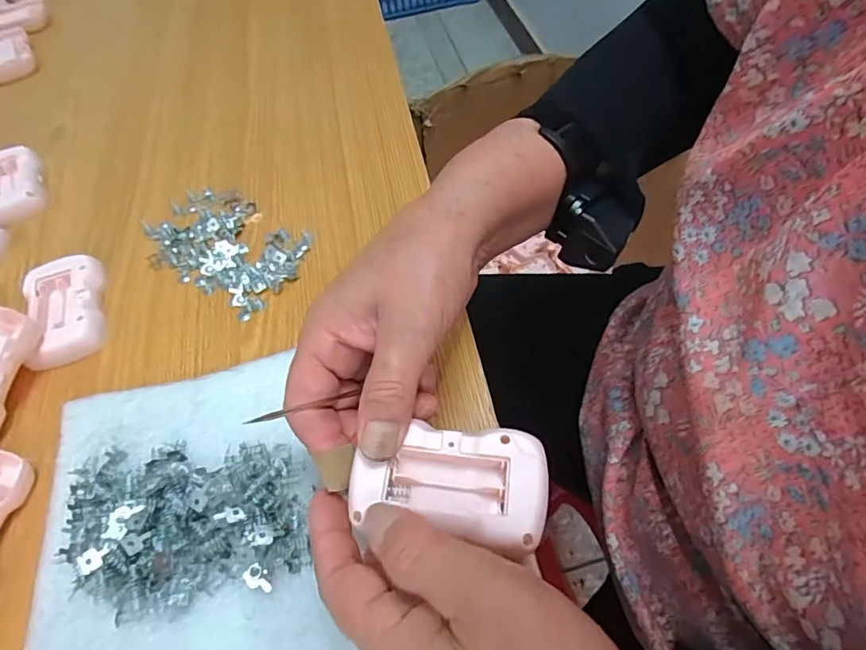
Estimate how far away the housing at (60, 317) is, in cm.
36.7
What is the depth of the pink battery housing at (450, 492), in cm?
22.9
